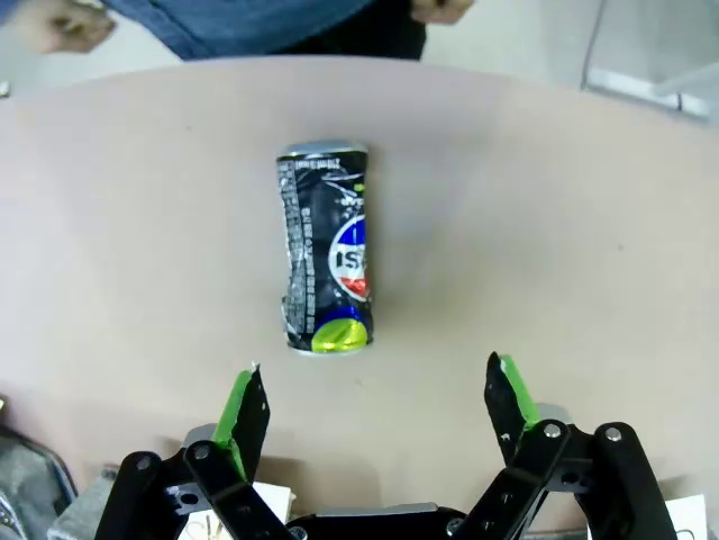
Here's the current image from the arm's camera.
Question: Please determine whether the point at (28, 398) is closer to the camera than the point at (219, 198).
Answer: no

Question: Depth-wise, the point at (515, 421) or the point at (94, 254): which comes first?
Answer: The point at (515, 421) is closer to the camera.

Question: For the point at (231, 498) and the point at (30, 408), which is farther from the camera?
Answer: The point at (30, 408) is further away.

Question: distance from camera to the point at (239, 327)? (Unit: m)
Answer: Roughly 0.271m.

Question: Work out how far the point at (28, 398) is from the point at (30, 408). (Unit: m)
Answer: About 0.013m, straight-line.

